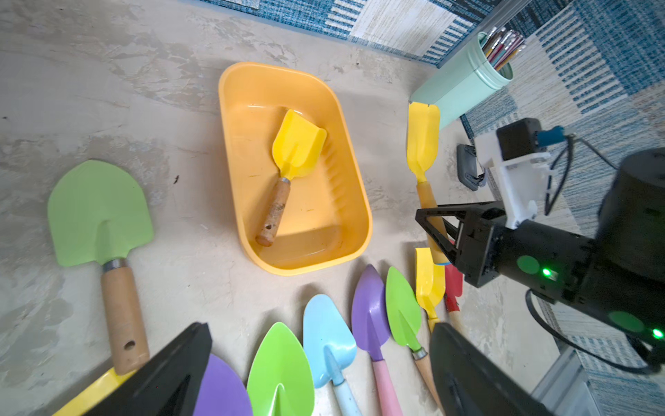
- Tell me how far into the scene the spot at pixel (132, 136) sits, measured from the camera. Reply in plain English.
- The distance between the camera and the spot at pixel (132, 136) comes out to 26.0 centimetres.
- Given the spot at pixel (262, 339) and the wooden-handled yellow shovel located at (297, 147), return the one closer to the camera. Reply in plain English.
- Between the spot at pixel (262, 339) and the wooden-handled yellow shovel located at (297, 147), the one more in the foreground is the spot at pixel (262, 339).
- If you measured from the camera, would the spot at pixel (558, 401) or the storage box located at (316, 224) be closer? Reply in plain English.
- Of the spot at pixel (558, 401) and the storage box located at (316, 224), the camera is closer to the storage box located at (316, 224).
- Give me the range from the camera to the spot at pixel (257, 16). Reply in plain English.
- Seen from the camera, the spot at pixel (257, 16) lies at a depth of 42.3 centimetres.
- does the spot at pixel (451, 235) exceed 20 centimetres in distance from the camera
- yes
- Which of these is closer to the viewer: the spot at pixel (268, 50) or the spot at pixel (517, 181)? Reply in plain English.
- Of the spot at pixel (268, 50) and the spot at pixel (517, 181), the lower depth value goes to the spot at pixel (517, 181).
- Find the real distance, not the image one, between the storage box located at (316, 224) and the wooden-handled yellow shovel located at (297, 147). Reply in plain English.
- The Euclidean distance from the storage box located at (316, 224) to the wooden-handled yellow shovel located at (297, 147) measures 10.4 centimetres.
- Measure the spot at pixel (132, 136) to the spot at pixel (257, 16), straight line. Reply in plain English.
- The distance from the spot at pixel (132, 136) to the spot at pixel (257, 16) is 31.0 centimetres.
